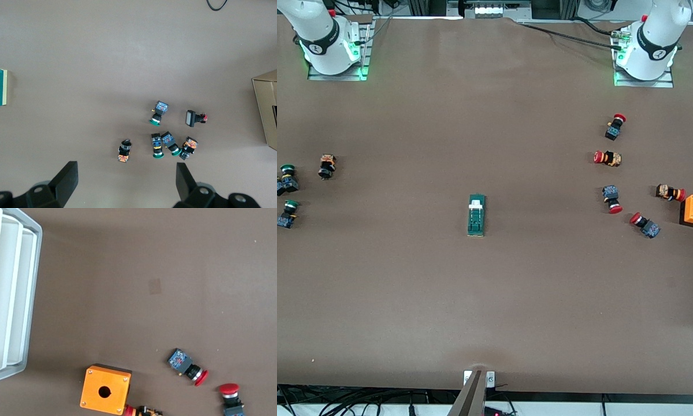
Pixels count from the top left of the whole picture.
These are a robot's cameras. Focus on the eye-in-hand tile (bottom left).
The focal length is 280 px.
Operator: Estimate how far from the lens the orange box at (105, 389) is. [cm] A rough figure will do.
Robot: Estimated at 50 centimetres.
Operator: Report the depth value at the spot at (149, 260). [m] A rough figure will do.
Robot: It's roughly 0.55 metres from the lens.
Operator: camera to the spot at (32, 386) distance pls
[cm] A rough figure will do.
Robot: About 56 centimetres from the camera.
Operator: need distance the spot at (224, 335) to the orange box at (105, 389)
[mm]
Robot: Somewhere around 250 millimetres.
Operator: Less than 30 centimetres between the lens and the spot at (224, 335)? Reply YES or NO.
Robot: NO
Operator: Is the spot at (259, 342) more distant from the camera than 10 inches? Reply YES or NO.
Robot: YES
